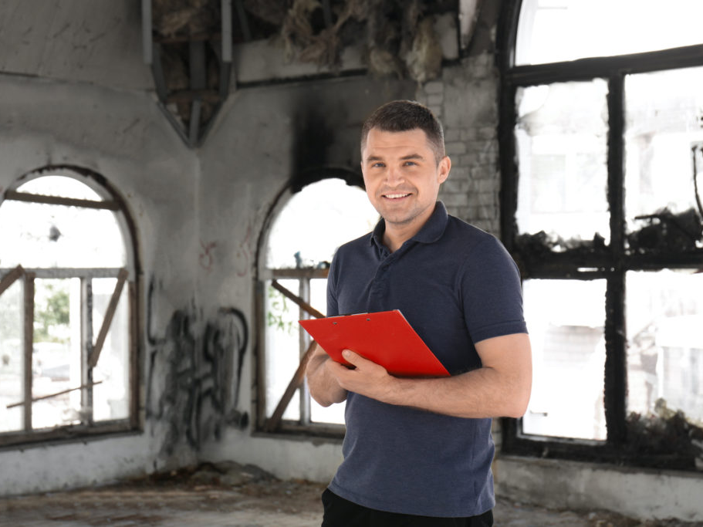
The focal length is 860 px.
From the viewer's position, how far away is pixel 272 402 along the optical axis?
7.58 m

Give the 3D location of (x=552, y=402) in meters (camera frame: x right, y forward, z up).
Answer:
(1.47, 6.30, -1.02)

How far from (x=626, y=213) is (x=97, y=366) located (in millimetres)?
4412

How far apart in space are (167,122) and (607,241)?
391cm

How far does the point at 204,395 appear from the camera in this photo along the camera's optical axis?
25.2 feet

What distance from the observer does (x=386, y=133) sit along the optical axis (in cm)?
213

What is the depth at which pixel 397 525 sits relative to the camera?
2040mm

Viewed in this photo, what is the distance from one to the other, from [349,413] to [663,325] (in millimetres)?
4286

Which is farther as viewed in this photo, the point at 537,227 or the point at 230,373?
the point at 230,373

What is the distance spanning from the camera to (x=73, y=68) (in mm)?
7027

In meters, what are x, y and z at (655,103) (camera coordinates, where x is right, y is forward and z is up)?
(2.11, 5.98, 1.11)

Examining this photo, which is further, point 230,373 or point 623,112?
point 230,373

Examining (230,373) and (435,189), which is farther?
(230,373)

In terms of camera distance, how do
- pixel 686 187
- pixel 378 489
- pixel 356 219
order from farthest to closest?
pixel 356 219 → pixel 686 187 → pixel 378 489

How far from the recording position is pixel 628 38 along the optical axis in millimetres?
6046

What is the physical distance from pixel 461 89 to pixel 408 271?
4581mm

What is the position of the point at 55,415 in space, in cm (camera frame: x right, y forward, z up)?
(-240, 701, -123)

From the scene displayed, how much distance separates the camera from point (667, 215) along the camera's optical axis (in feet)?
19.5

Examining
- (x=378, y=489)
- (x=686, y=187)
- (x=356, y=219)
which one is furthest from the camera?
(x=356, y=219)

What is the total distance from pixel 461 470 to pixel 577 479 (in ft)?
14.5

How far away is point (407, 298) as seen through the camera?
2.08m

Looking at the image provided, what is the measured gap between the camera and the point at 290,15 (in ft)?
22.6

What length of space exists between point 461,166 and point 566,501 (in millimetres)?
2540
